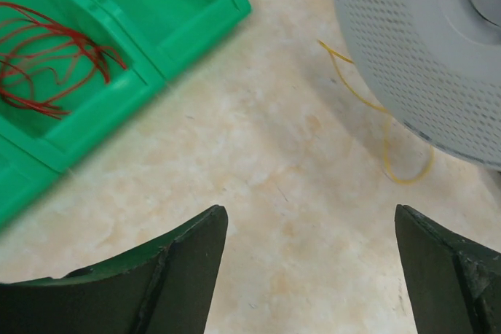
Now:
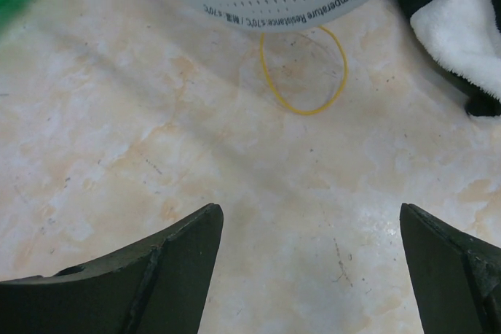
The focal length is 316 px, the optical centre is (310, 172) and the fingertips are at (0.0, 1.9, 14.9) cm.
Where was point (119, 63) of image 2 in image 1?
[269, 110]
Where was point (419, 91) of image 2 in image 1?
[481, 183]
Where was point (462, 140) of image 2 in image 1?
out of view
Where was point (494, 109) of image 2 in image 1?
out of view
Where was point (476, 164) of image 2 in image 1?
out of view
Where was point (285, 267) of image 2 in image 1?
[362, 291]
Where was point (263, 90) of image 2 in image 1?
[367, 155]
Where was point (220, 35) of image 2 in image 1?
[344, 105]
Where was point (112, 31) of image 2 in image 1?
[267, 85]
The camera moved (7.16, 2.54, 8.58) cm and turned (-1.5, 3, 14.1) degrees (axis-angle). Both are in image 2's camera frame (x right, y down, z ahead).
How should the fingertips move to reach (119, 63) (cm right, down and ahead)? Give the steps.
Match in image 1: (269, 110)
Lens distortion: small
With the camera's turn undone = (269, 110) rotated by (1.5, -3, -14.1) degrees = (237, 115)
Shift in x = 237 − 119 = 118 px
Pixels from centre = 237 − 310 = -73 px
Depth = (focal length × move right − pixels from centre × move ahead) / shift = (316 × 7.16 − (-73) × 8.58) / 118 = (2262.56 − (-626.34)) / 118 = 2888.9 / 118 = 24.5 cm
Right of the camera ≈ -15.0 cm
Down from the camera ≈ -8.6 cm
Offset = (right, down, depth) − fingertips = (-15.0, -8.6, 24.5) − (0.0, 1.9, 14.9) = (-15.0, -10.5, 9.6) cm
Between the fingers? no
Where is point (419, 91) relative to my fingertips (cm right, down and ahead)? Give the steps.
Match in image 1: (481, 183)
Lens distortion: small
With the camera's turn undone = (481, 183) rotated by (1.5, -3, -14.1) degrees = (457, 136)
Shift in y = 136 − 91 = 45 px
Pixels from centre = 136 − 172 = -36 px
Depth = (focal length × move down − pixels from centre × move ahead) / shift = (316 × 2.54 − (-36) × 8.58) / 45 = (802.64 − (-308.88)) / 45 = 1111.52 / 45 = 24.7 cm
Right of the camera = (x − centre x) × depth / focal length = (419 − 310) × 24.7 / 316 = 8.5 cm
Down from the camera = (y − centre y) × depth / focal length = (91 − 172) × 24.7 / 316 = -6.3 cm
Offset = (right, down, depth) − fingertips = (8.5, -6.3, 24.7) − (0.0, 1.9, 14.9) = (8.5, -8.2, 9.8) cm
Between the fingers? no
